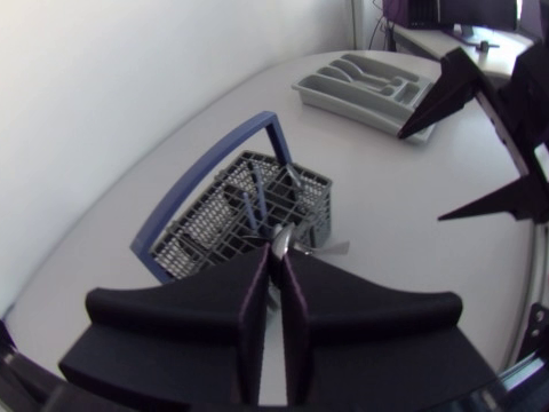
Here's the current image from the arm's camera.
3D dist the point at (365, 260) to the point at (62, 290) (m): 0.631
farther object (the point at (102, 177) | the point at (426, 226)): point at (102, 177)
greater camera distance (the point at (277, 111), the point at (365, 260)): point at (277, 111)
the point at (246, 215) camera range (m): 0.305
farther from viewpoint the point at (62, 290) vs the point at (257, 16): point at (257, 16)
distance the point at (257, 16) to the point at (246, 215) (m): 0.771
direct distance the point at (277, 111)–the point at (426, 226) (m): 0.459
